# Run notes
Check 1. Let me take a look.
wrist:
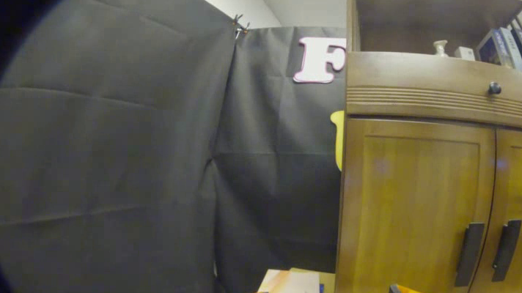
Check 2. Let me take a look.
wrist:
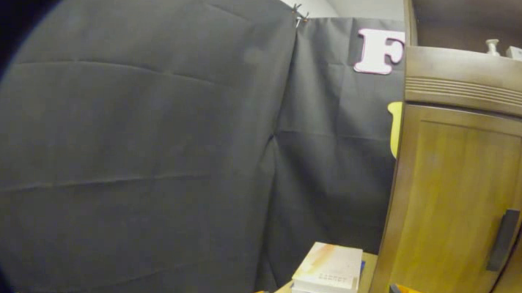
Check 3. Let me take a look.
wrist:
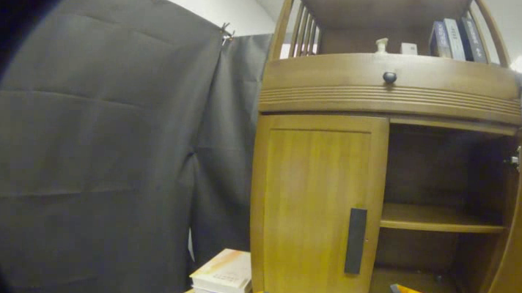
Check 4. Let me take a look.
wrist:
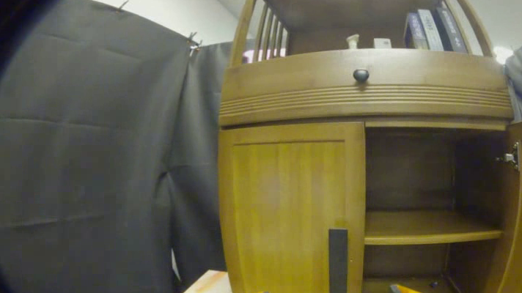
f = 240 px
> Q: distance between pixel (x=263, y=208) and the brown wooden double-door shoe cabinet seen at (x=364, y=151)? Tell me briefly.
approx 22.1 centimeters
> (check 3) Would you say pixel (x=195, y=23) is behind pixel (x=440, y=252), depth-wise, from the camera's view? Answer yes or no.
Yes
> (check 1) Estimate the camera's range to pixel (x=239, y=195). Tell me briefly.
Pixel (x=239, y=195) sits about 111.2 centimeters away.
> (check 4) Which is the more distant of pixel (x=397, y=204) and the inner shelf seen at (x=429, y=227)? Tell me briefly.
Pixel (x=397, y=204) lies farther out.
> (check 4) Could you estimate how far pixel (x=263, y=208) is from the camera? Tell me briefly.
Depth: 43.1 centimeters.
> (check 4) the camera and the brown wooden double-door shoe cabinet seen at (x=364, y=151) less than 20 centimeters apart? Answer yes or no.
No
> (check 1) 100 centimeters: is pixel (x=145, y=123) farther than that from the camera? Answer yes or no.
No
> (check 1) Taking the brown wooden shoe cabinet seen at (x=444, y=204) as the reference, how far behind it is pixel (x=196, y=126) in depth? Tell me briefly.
69.2 centimeters farther.
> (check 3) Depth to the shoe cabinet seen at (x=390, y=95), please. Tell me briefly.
Looks like 40.6 centimeters.
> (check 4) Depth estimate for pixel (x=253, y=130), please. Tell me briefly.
45.7 centimeters.
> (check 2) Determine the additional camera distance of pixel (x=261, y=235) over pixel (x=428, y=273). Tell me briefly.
Depth difference is 72.7 centimeters.
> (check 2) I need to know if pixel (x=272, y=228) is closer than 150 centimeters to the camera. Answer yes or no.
Yes
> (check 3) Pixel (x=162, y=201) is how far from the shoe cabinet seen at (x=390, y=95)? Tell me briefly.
102.5 centimeters or so.
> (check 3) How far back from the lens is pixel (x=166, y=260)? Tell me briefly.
Close to 95.5 centimeters.
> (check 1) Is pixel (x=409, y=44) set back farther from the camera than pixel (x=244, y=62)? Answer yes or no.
No
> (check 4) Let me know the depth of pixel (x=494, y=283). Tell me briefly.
Pixel (x=494, y=283) sits about 19.9 centimeters away.
